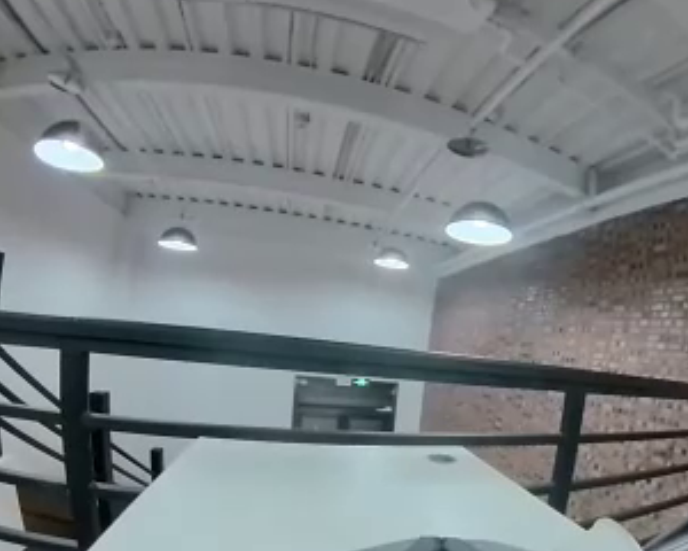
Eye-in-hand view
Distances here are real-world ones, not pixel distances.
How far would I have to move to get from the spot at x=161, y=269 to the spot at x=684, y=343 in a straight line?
About 7.09m.
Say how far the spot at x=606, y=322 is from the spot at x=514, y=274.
About 1.70m.
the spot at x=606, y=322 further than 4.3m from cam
Nope.
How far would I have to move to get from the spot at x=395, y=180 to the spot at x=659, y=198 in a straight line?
About 3.19m.
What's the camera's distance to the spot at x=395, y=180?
About 4.74m.
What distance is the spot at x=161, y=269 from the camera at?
About 6.07m.
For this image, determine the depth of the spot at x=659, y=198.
About 2.20m.
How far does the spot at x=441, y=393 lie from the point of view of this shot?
About 5.74m.
